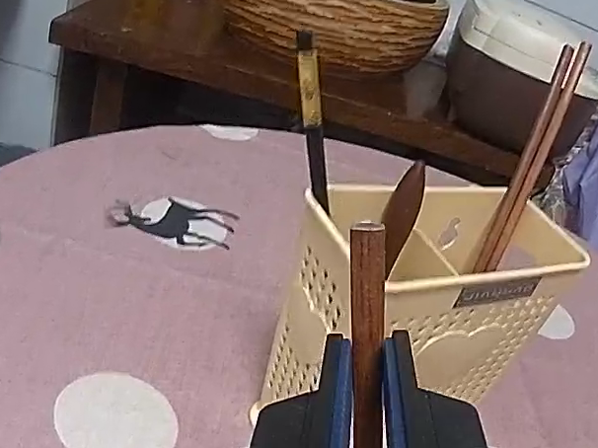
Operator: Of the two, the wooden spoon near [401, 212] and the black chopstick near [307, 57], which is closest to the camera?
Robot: the black chopstick
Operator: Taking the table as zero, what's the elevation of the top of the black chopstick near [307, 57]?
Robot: ~0.214 meters
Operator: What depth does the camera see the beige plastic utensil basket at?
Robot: ~0.279 meters
